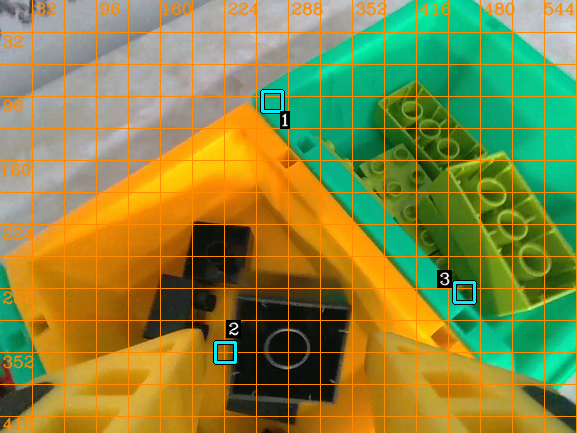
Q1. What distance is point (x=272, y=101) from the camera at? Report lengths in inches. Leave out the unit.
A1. 6.1

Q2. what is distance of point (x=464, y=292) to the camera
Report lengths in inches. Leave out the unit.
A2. 7.0

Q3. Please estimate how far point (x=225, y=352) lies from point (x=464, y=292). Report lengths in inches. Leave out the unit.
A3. 5.0

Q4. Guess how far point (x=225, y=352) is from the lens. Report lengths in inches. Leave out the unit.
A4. 7.6

